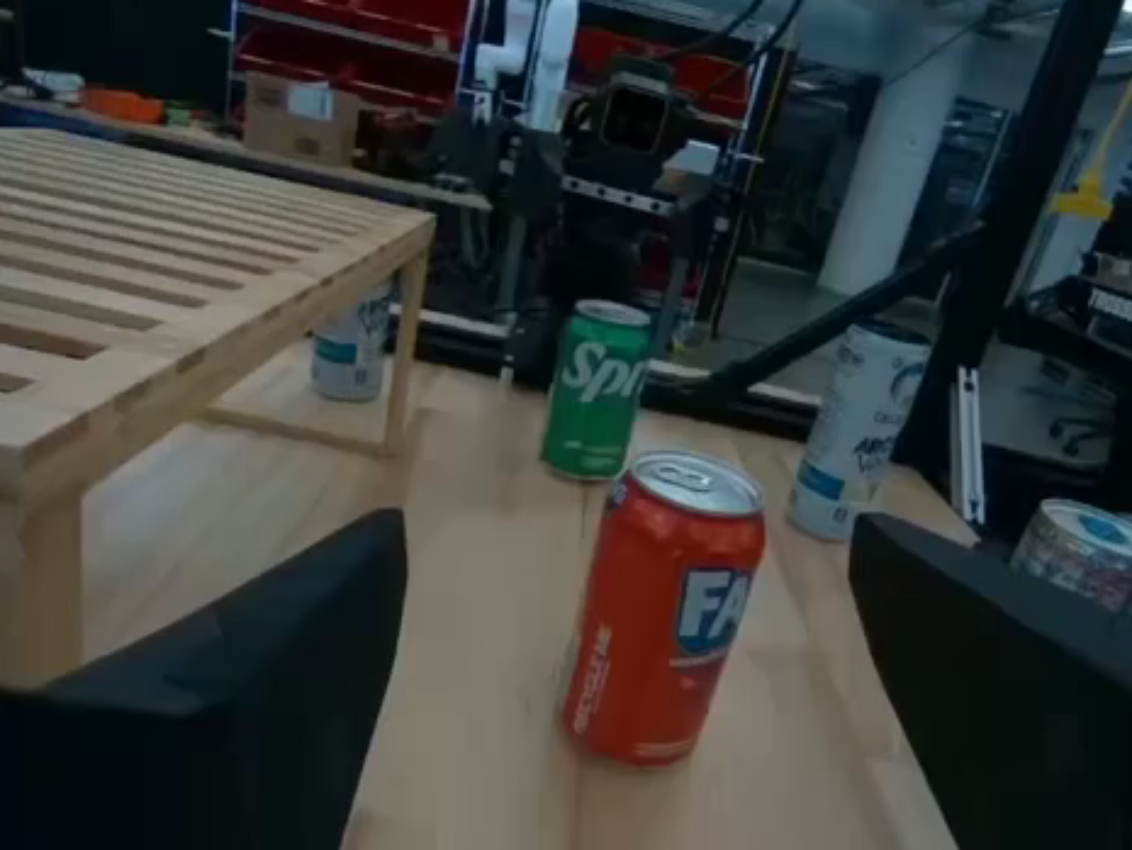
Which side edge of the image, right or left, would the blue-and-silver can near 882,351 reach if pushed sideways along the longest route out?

left

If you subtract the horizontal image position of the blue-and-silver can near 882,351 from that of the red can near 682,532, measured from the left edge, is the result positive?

no

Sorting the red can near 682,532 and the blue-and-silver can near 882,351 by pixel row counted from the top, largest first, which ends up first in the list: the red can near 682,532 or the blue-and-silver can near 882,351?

the red can

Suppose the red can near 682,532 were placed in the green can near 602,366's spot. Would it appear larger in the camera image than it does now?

no

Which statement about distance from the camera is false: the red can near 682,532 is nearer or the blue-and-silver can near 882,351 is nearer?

the blue-and-silver can is nearer

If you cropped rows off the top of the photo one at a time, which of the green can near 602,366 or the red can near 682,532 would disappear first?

the green can

